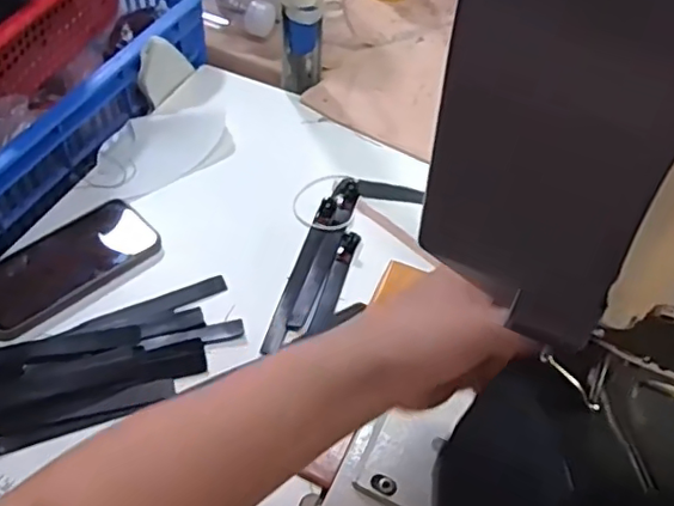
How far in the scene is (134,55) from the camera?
669mm

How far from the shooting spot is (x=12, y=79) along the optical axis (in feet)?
2.177

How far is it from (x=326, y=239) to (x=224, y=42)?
326mm

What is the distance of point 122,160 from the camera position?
0.652 m

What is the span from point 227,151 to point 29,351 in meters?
0.277

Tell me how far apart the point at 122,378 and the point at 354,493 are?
7.59 inches

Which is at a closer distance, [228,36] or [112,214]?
[112,214]

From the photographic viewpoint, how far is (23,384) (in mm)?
478

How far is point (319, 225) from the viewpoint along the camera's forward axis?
0.619m

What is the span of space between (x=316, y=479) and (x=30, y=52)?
0.510m

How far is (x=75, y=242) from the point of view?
0.584 metres

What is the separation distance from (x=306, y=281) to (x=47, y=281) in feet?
0.731

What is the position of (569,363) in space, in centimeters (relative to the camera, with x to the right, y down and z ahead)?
(9.8, 4.7, 28.6)

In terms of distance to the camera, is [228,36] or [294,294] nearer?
[294,294]

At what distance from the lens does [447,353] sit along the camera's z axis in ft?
1.028

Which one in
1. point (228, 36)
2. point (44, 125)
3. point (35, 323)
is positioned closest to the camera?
point (35, 323)

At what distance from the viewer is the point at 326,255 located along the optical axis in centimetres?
59.6

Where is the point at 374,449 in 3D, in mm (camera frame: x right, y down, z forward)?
(26, 137, 464)

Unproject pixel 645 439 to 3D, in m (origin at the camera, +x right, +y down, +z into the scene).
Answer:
(0.130, 0.079, 0.287)

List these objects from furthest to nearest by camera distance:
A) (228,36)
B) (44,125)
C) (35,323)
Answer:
(228,36)
(44,125)
(35,323)

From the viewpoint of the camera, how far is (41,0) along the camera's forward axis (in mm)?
634

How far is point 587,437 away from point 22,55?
0.624 metres
